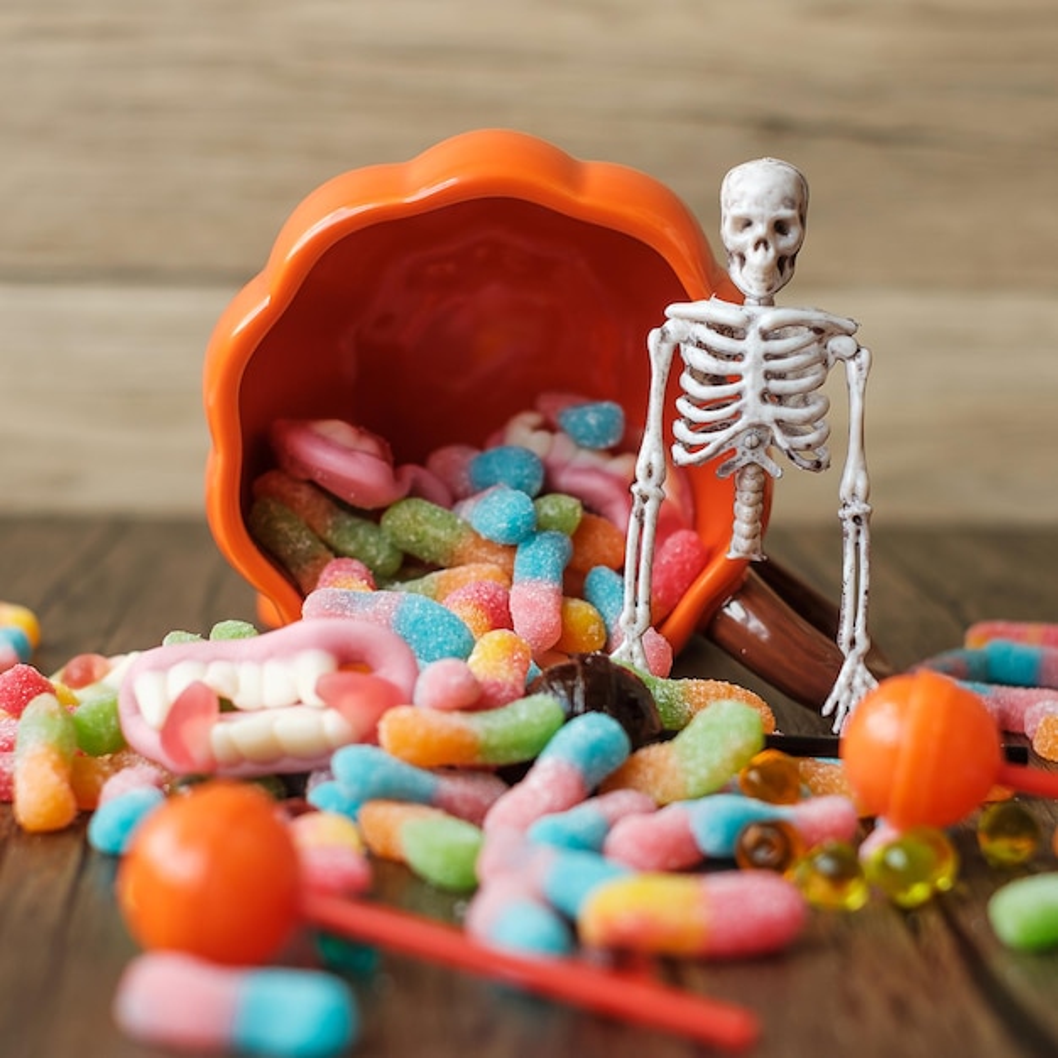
(1) Tell me the distance from the camera to the point at x=536, y=565. [cm]
Solution: 45.2 cm
(2) Next, the distance between the lollipop stick at x=539, y=972 and the round lollipop at x=259, y=903. [cm]
Solution: 4.1 cm
(3) Work out how far the point at x=648, y=859 is from the camera's viewpoint. [cm]
Solution: 36.3 cm
(4) From where the camera stands, is the skeleton skull or the round lollipop at x=259, y=903 closer?
Solution: the round lollipop
(5) Would you say the lollipop stick at x=539, y=972 or the point at x=447, y=188 is farther from the camera?
Solution: the point at x=447, y=188
